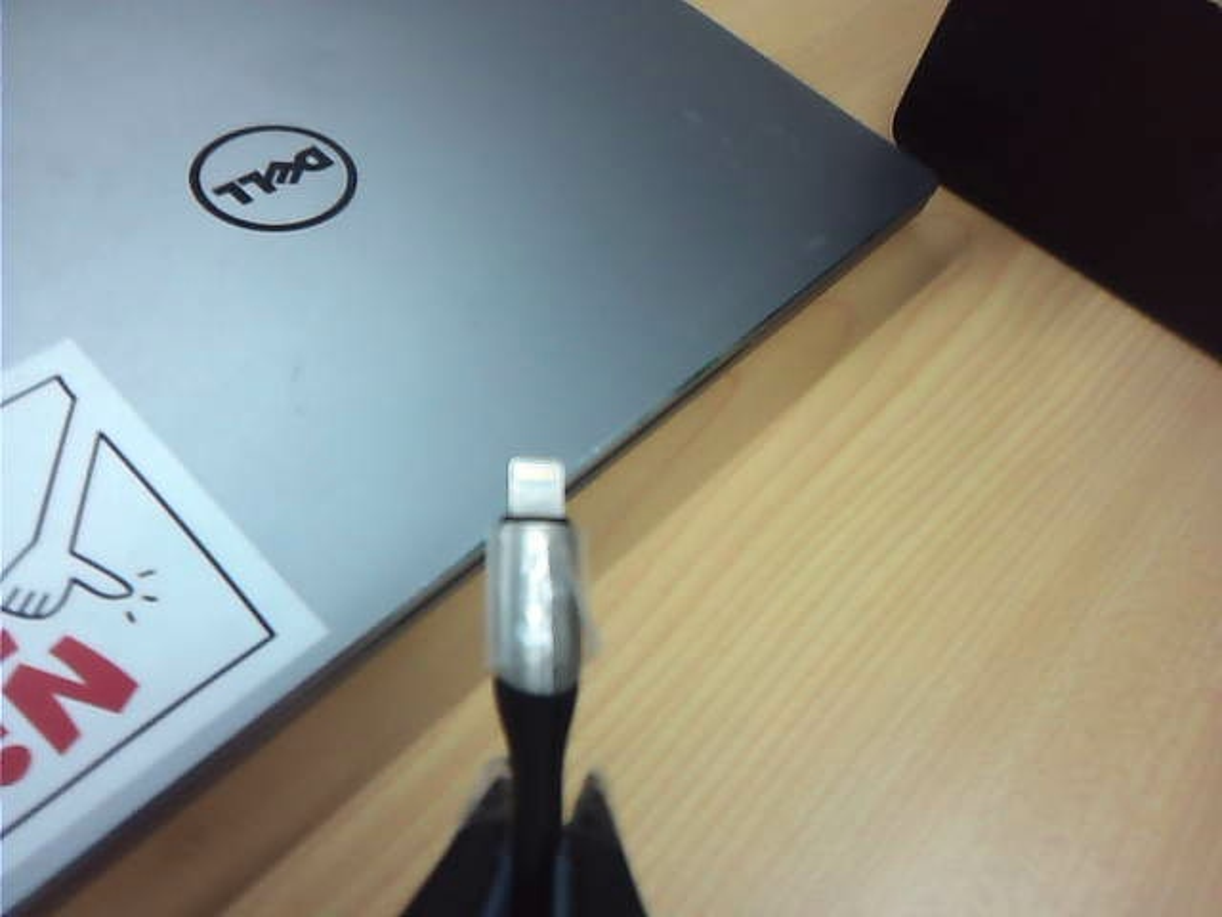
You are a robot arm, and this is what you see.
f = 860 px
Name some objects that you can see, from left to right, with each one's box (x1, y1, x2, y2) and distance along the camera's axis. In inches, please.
gray Dell laptop: [0, 0, 934, 906]; 8.1 in
black rectangular object: [894, 0, 1222, 357]; 10.1 in

